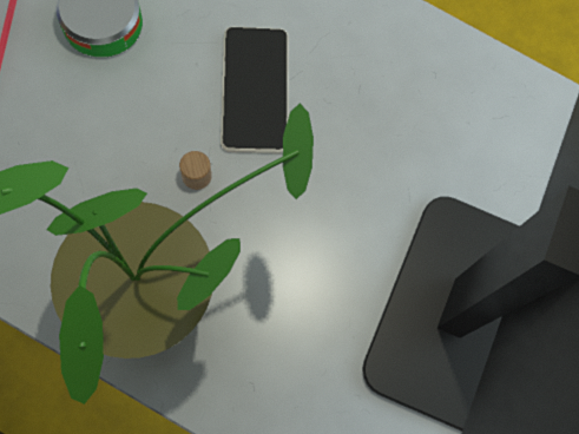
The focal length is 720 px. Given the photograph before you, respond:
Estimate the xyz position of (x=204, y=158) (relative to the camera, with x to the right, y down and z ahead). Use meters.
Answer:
(-0.084, -0.058, 0.726)

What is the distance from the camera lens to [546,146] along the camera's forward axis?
31.00 inches

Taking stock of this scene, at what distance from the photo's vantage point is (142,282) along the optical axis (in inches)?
23.46

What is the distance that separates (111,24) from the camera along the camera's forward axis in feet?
2.501

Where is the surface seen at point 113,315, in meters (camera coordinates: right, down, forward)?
(-0.142, 0.080, 0.586)

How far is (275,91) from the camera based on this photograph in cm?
78.0

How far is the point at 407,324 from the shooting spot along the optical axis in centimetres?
70.8

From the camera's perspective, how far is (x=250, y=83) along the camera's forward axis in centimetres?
78.1

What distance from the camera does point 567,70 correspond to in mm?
1762

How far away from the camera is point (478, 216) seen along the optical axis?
29.41 inches

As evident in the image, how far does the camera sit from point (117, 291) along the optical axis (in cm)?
59.2

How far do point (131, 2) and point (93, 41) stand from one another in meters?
0.059

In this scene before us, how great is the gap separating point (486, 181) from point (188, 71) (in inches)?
13.47

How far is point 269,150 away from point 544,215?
335 millimetres

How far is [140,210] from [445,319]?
0.302 metres

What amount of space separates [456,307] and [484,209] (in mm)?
149

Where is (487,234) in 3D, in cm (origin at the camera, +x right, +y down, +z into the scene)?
(20.5, 1.8, 74.2)

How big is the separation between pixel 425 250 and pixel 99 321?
0.441m
